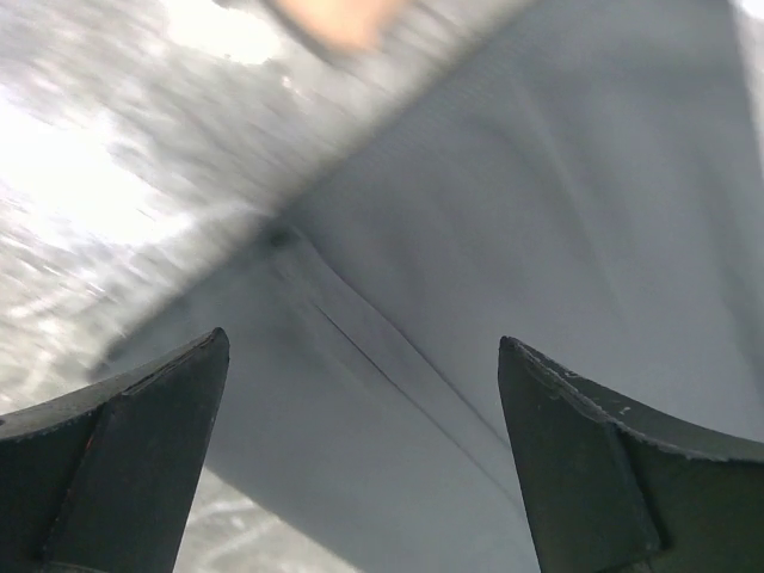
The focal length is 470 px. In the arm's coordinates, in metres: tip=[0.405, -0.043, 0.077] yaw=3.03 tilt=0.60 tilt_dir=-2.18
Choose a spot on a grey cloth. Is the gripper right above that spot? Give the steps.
Grey cloth: pixel (564, 202)
Where the gripper would land: (322, 277)
Error right in the image ≈ 0.119 m
Error up in the image ≈ 0.029 m
Image right, in the arm's axes = (cos(yaw), sin(yaw)) = (cos(3.03), sin(3.03)) = (-0.994, 0.111)
Image up, in the arm's axes = (-sin(yaw), cos(yaw)) = (-0.111, -0.994)
Move = error right × image right + error up × image up = 0.119 × (-0.994, 0.111) + 0.029 × (-0.111, -0.994) = (-0.122, -0.016) m
Goal = tip + move = (0.405, -0.043) + (-0.122, -0.016) = (0.283, -0.059) m
Length of the move = √((-0.122)² + (-0.016)²) = 0.123 m
Lined up (within 0.02 m)? 0.123 ≥ 0.02, so no
